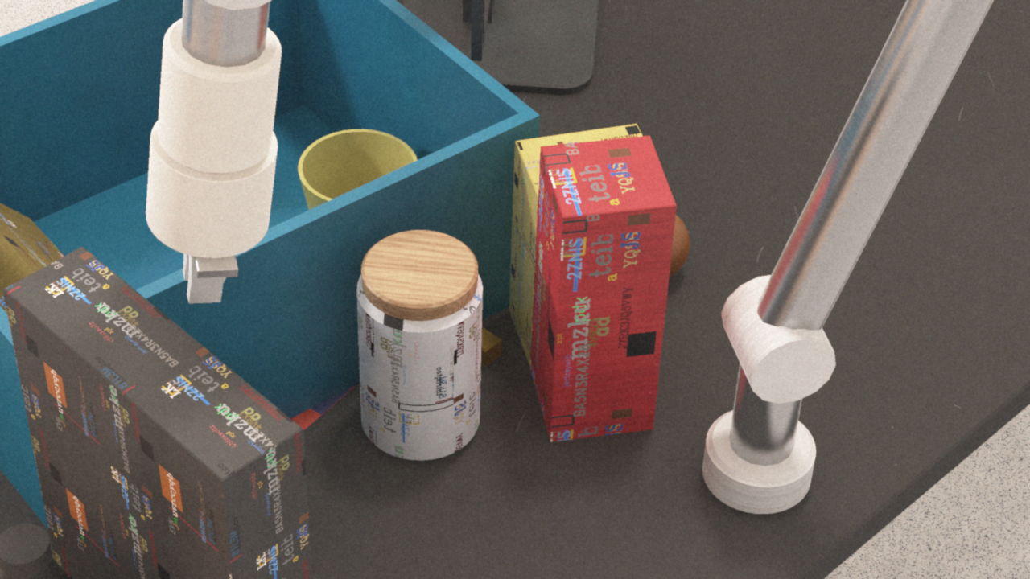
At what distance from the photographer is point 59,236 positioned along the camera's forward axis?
1.586 meters

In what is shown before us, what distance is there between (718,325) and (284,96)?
1.364 ft

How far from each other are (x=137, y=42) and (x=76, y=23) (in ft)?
0.194

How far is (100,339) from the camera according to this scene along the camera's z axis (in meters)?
1.133

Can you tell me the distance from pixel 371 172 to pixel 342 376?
19.0 cm

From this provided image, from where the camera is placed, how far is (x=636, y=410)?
144.1 cm

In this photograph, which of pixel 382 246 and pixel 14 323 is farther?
pixel 382 246

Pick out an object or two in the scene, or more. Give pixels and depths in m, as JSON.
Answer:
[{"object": "box", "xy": [600, 285], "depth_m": 1.353}]

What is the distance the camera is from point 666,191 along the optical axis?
132.7 centimetres

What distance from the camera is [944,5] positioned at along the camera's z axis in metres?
1.161

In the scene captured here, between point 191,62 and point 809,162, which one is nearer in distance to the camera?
point 191,62

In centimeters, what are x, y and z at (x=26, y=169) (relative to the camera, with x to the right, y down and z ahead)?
(-36.8, -9.0, 156.4)

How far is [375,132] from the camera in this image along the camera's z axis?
5.127ft

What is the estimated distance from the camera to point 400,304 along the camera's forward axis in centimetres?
133.2

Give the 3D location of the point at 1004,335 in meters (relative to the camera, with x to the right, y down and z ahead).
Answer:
(0.362, 0.034, 1.538)

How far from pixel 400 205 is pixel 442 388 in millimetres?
128

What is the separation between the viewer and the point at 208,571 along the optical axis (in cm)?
113.4

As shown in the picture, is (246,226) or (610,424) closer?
(246,226)
